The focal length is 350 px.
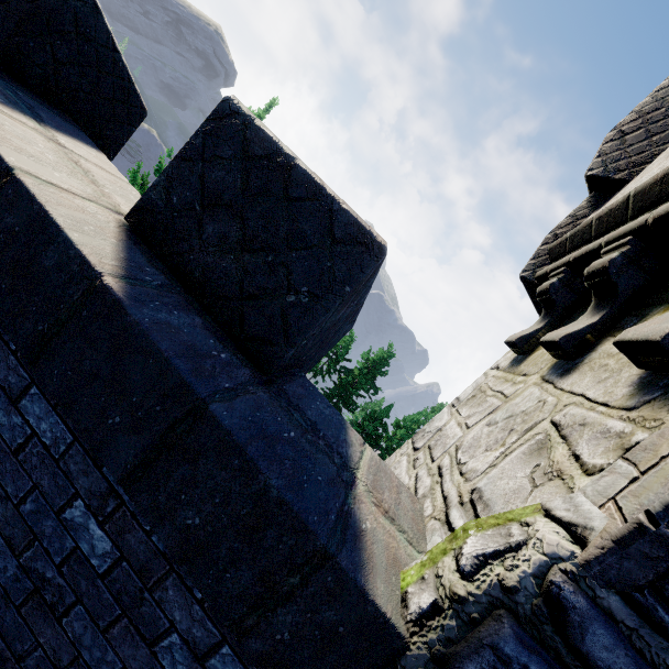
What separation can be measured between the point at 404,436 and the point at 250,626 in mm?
33485

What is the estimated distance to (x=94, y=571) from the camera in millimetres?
1434

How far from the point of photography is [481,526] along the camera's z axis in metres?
1.35

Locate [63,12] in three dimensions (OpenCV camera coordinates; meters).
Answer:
(-1.97, -2.34, 2.55)

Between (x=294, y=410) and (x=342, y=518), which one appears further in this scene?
(x=294, y=410)

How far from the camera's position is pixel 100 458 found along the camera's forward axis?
4.71ft

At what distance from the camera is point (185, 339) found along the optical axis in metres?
1.59

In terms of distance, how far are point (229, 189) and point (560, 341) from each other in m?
2.37

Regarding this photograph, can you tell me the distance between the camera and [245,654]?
1293 mm

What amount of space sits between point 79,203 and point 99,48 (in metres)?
2.03

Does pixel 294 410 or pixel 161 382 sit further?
pixel 294 410

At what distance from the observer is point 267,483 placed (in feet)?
4.23

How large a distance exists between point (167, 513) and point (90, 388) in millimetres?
602

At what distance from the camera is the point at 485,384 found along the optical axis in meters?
3.66

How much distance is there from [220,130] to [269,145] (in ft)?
1.06

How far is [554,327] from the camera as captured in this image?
11.0ft

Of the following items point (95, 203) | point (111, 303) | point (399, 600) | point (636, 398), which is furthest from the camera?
point (95, 203)

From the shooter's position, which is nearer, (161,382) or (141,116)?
(161,382)

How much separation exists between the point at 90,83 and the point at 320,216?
272 cm

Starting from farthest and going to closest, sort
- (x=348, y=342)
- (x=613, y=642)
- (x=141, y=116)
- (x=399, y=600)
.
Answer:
(x=348, y=342) > (x=141, y=116) > (x=399, y=600) > (x=613, y=642)

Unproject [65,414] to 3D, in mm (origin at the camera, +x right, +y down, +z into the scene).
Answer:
(-1142, 338, 1476)

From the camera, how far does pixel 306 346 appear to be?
2.20 meters

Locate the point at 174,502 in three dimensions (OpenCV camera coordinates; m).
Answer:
(-0.63, 0.66, 1.36)
